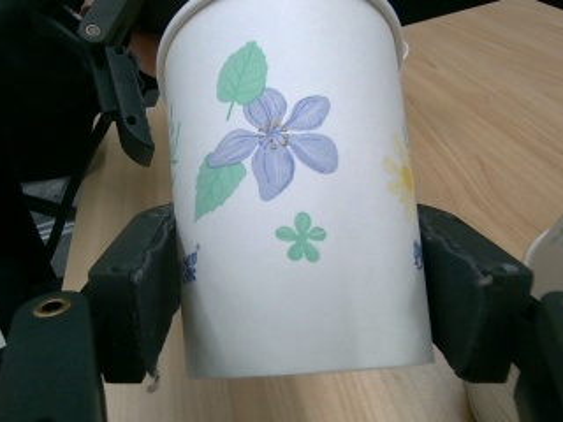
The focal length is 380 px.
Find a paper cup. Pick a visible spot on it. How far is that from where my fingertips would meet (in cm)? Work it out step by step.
Where the fingertips would meet: at (289, 233), depth: about 11.2 cm
Paper cup: at (280, 67), depth: about 7.5 cm
Ahead = object depth - fingertip depth = 7.5 - 11.2 = -3.7 cm
Right of the fingertips: about -0.5 cm
Down from the fingertips: about -3.5 cm
Total distance = sqrt(ahead^2 + right^2 + down^2) = sqrt((-3.7)^2 + (-0.5)^2 + (-3.5)^2) = 5.1 cm
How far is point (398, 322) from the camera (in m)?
0.071
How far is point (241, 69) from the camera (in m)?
0.077
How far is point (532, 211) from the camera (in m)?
0.268
